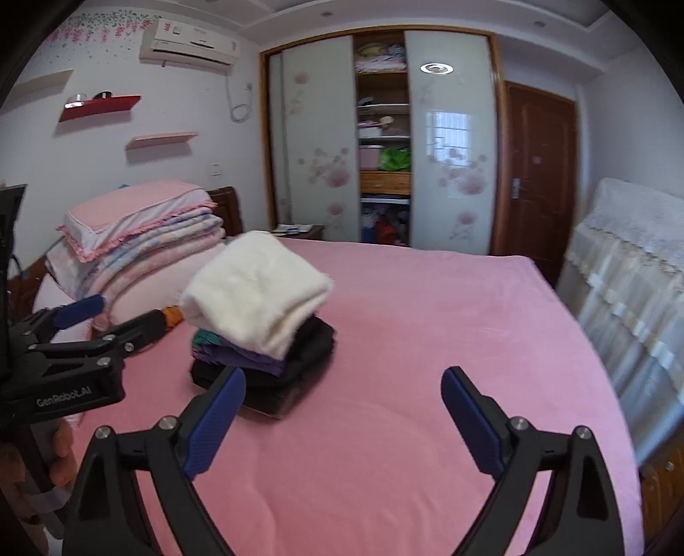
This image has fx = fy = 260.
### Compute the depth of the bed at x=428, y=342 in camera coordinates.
72.9 centimetres

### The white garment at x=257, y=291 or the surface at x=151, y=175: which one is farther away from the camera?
The surface at x=151, y=175

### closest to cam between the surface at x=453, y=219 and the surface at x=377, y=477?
The surface at x=377, y=477

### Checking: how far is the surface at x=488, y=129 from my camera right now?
148.8 centimetres

